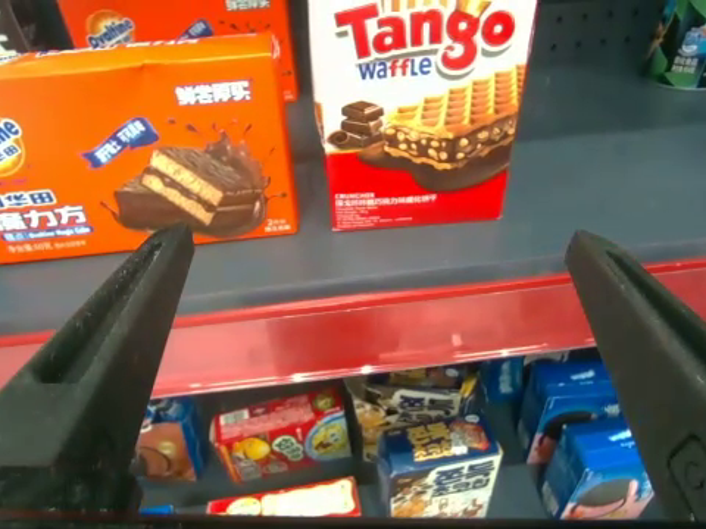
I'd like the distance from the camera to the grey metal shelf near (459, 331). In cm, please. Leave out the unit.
25.1

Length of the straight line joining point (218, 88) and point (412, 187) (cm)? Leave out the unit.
11.0

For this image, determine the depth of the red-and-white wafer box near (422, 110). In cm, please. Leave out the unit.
23.7

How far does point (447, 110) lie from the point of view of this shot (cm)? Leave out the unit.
23.8

